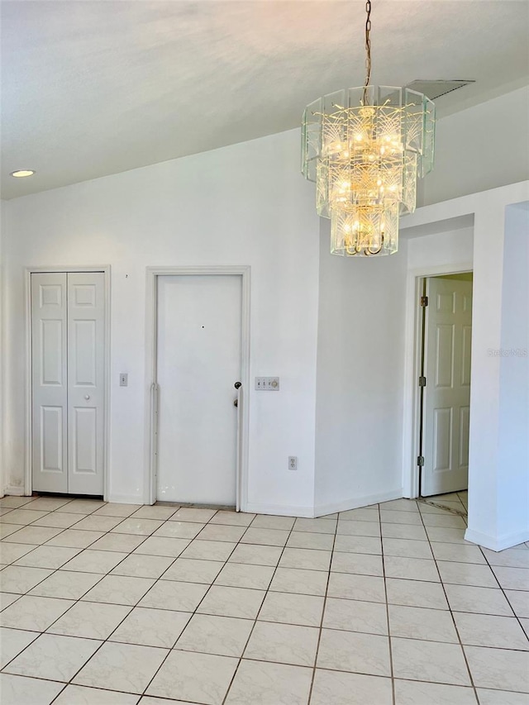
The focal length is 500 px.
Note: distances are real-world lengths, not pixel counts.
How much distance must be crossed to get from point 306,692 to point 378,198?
209cm

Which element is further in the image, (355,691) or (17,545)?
(17,545)

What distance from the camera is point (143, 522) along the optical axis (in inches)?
149

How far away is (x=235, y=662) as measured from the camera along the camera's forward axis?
213 centimetres

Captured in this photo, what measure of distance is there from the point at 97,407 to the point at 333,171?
2961 mm

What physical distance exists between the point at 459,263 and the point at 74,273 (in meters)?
3.23

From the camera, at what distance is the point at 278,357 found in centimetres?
396

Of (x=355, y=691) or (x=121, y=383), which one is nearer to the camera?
(x=355, y=691)

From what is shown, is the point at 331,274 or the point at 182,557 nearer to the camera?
the point at 182,557

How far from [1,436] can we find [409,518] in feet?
11.7

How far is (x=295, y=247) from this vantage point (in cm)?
392

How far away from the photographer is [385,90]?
230cm

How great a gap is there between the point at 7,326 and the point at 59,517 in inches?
69.3

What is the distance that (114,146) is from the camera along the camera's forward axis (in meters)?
3.51

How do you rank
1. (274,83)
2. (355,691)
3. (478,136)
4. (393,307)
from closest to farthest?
(355,691) → (274,83) → (478,136) → (393,307)

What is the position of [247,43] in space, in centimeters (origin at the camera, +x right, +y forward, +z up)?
(-8, 245, 152)

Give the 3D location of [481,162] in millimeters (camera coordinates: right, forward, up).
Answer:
(1595, 3652, 1398)

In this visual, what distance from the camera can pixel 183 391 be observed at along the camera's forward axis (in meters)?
4.20

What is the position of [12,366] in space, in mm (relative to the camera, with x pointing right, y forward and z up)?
(-2240, 4422, -125)

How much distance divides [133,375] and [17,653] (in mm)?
2304

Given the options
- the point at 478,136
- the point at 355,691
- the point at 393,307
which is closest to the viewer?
the point at 355,691

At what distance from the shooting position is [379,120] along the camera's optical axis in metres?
2.21

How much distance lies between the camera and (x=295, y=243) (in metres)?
3.92
